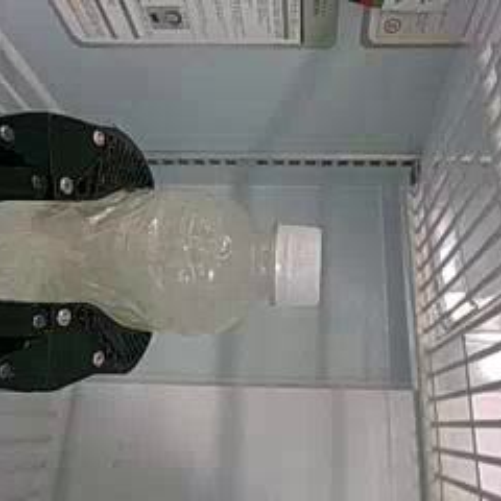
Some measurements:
Query: If you rotated the image a full 360 degrees, which side of the white cap at (297, 264) would the white-capped bottle at (193, 259) be on, right or left?
Result: left
Query: If the white cap at (297, 264) were turned to face away from the white-capped bottle at (193, 259), which way would it face in the image, left or right?
Result: right
